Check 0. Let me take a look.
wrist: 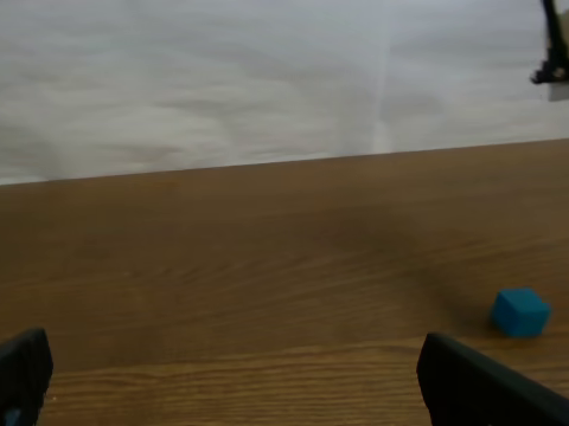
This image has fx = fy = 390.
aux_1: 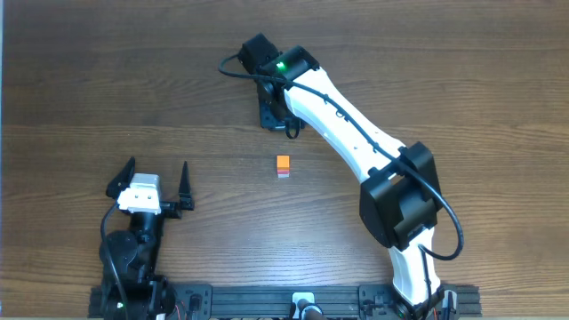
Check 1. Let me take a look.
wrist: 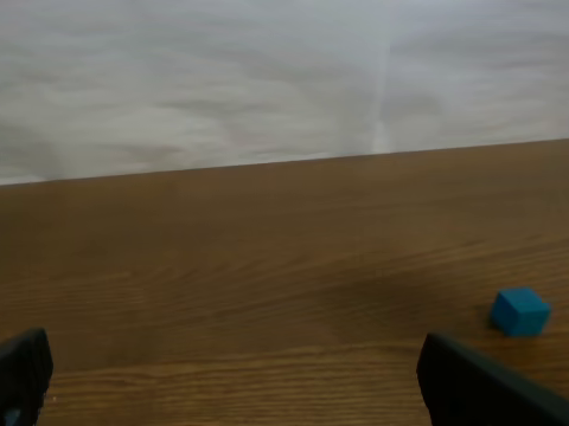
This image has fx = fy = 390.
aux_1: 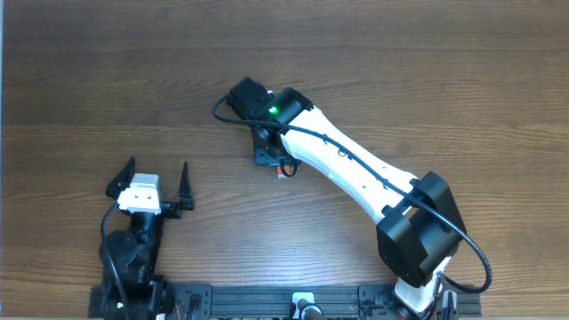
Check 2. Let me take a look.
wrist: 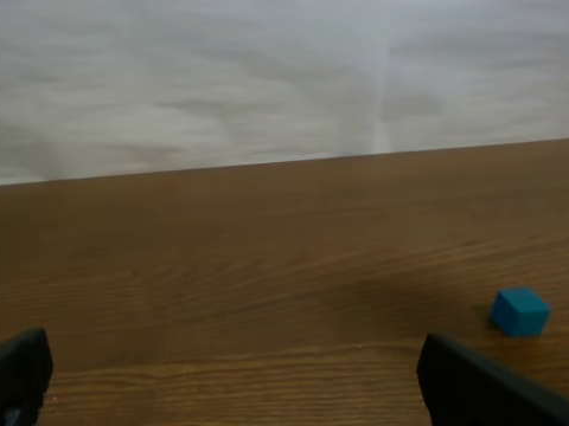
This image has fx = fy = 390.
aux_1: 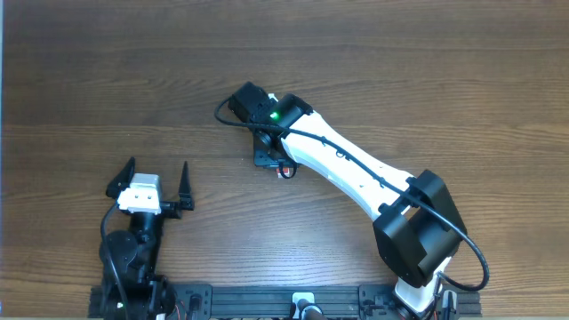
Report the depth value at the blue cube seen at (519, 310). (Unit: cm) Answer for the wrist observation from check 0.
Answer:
29.5 cm
